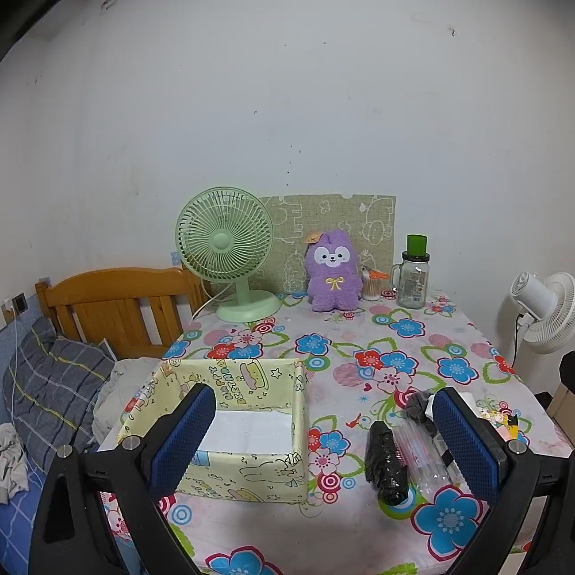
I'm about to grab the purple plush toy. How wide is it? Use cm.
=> 13.3 cm
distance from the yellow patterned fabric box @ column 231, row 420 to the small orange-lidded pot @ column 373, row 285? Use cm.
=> 51.0 cm
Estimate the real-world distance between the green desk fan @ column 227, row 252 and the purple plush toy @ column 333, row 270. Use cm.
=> 26.4 cm
